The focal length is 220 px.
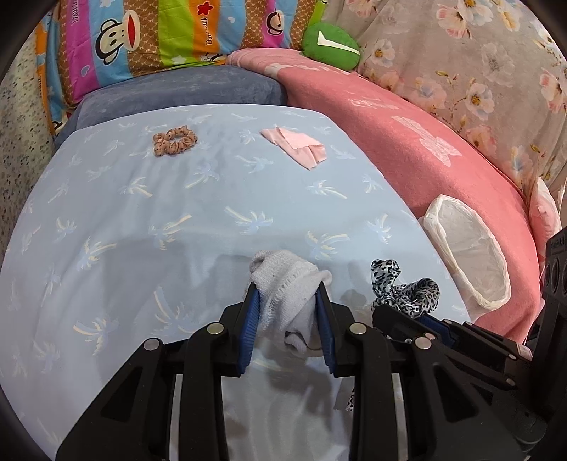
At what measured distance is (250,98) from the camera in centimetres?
61.7

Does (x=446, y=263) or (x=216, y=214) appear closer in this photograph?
(x=216, y=214)

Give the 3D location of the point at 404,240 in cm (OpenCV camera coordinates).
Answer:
(15.7, 1.1, 26.6)

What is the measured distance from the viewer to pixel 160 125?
0.321 meters

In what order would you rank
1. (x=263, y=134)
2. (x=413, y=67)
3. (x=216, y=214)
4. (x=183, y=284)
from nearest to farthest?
(x=183, y=284) → (x=216, y=214) → (x=263, y=134) → (x=413, y=67)

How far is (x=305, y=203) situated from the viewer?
0.874 feet

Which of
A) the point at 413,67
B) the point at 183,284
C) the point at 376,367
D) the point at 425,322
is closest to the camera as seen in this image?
the point at 376,367

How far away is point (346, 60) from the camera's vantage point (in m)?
0.921

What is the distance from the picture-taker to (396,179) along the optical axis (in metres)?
0.484

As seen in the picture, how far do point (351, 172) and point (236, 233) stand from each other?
22.1cm

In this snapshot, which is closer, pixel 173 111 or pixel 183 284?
pixel 183 284

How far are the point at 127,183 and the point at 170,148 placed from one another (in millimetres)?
80

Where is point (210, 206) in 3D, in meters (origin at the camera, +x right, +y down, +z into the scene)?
(-0.087, -0.029, 0.232)

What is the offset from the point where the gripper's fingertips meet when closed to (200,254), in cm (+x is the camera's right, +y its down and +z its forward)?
(-8.3, -1.4, 6.3)

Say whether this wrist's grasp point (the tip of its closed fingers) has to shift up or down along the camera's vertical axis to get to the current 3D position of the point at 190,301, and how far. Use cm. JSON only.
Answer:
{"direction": "down", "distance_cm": 2.4}

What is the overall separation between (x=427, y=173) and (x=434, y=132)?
336mm

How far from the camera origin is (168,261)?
0.180 metres

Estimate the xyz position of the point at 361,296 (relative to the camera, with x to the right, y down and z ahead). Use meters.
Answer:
(0.073, 0.064, 0.203)

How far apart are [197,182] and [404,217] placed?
295 millimetres

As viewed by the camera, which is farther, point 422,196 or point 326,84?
point 326,84

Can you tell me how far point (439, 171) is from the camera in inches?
15.61

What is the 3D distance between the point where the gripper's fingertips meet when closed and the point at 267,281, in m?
0.027

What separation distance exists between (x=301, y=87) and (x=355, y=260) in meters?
0.622

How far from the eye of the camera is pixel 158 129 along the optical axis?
311mm

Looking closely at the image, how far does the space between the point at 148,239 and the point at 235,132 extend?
240mm

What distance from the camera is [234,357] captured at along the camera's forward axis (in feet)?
0.218

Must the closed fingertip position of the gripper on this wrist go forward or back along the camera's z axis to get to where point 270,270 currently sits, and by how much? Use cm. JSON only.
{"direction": "back", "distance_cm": 1.9}
